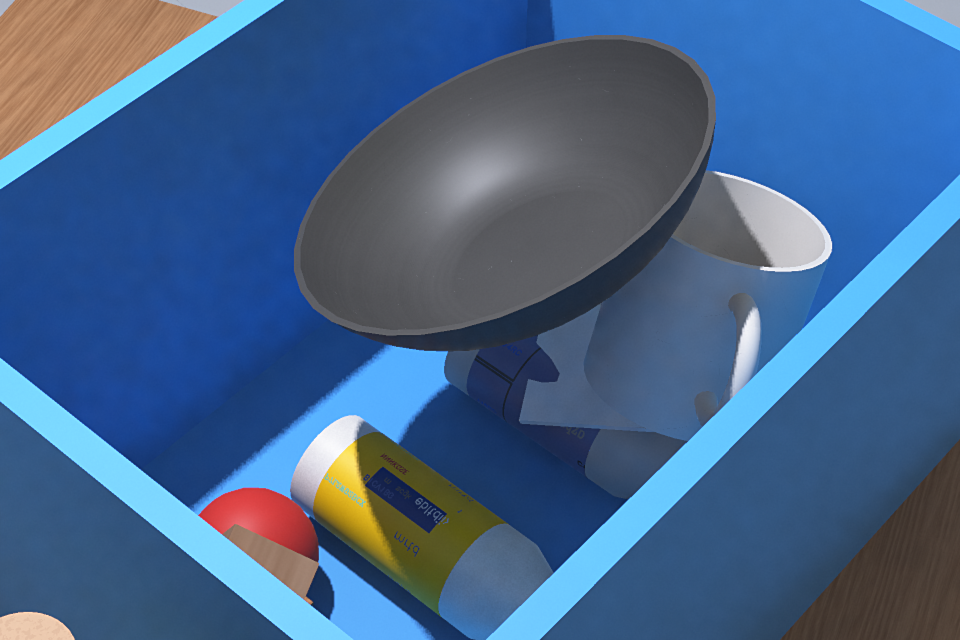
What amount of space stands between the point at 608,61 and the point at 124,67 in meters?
0.40

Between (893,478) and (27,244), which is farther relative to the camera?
(893,478)

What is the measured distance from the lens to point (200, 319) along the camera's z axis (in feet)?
2.86

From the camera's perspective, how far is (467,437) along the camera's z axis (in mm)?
914

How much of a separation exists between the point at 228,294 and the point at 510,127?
162 mm

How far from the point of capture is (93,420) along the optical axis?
2.782 feet

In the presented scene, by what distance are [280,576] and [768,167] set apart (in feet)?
1.04

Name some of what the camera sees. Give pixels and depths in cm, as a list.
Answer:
- bottle (417,527): 82.0 cm
- bowl (510,195): 81.6 cm

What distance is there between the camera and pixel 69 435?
64.0cm

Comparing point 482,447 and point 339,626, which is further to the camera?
point 482,447

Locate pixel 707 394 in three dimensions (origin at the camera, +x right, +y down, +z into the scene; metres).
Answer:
(0.096, 0.031, 0.778)

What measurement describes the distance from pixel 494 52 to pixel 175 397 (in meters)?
0.24

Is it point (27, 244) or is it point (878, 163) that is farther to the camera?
point (878, 163)

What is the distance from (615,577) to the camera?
0.61m

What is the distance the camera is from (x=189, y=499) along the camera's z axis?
2.915 feet

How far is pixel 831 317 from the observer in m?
0.68

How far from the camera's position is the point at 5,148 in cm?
105.2

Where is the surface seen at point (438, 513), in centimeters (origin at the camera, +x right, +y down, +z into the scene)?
(-1.8, 8.6, 82.1)
